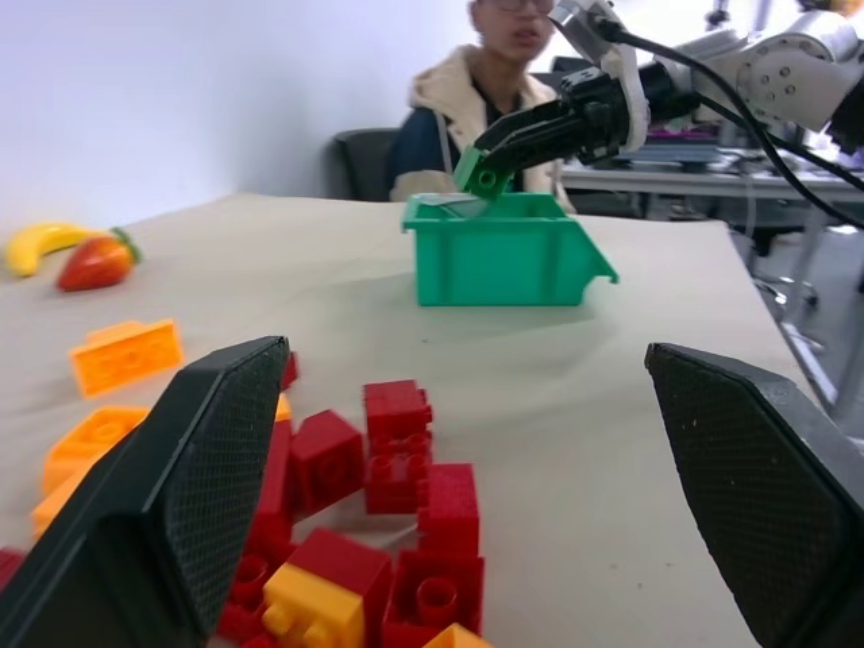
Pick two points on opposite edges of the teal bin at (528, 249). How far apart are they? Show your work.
Physical span: about 14.4 cm
Edge pixels: (416, 249), (597, 249)
Span in the image = 597 - 416 = 181 px
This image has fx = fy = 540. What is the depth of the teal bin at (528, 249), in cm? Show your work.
Depth = focal length * physical span / span in the image = 540 * 14.4 / 181 = 43.0 cm
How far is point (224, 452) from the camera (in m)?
0.07
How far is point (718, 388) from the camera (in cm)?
8.0
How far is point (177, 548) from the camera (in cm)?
6.1
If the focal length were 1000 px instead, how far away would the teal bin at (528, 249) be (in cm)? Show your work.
Depth = focal length * physical span / span in the image = 1000 * 14.4 / 181 = 79.6 cm
